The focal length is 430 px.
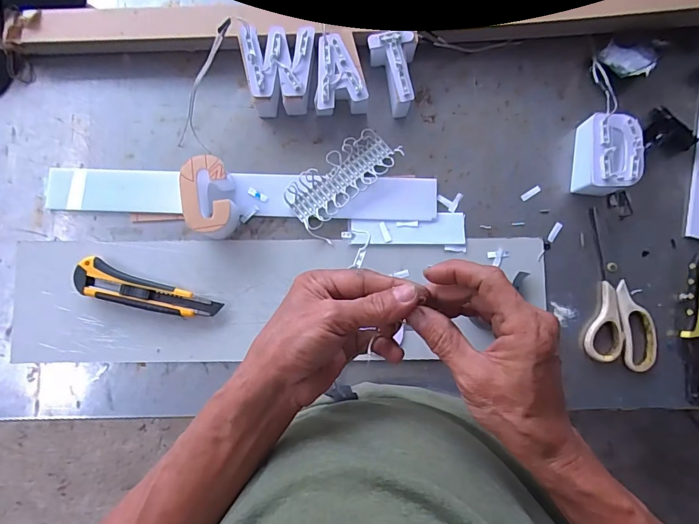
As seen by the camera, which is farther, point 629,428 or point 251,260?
point 629,428

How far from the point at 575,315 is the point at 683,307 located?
4.86 inches

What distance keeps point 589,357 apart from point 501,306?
0.301 metres

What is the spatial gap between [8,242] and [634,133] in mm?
718

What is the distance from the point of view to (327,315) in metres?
0.280

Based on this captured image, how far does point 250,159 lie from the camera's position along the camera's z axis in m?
0.510

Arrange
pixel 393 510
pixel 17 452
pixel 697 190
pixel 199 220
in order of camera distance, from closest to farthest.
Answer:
pixel 393 510 < pixel 199 220 < pixel 697 190 < pixel 17 452

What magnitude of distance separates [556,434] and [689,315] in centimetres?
35.0

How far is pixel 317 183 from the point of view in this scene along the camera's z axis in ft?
1.631

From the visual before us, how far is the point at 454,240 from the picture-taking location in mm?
498

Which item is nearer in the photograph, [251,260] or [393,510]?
[393,510]

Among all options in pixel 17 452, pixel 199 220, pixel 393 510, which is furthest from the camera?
pixel 17 452

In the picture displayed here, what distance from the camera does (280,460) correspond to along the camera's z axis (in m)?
0.287

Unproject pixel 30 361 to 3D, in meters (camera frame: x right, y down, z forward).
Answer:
(-0.361, 0.112, 0.481)

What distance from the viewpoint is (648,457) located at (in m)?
1.226

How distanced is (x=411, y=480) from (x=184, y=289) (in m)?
0.332

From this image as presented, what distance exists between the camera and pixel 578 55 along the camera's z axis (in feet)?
1.720

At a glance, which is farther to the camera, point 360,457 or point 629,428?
point 629,428

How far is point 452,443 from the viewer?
0.300 m

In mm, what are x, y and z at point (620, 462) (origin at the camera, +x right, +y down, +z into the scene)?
(771, 571, 1211)

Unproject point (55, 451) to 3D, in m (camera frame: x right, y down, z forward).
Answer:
(-0.812, 0.524, 1.174)

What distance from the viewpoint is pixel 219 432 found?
27.7 centimetres

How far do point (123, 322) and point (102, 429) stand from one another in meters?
0.944
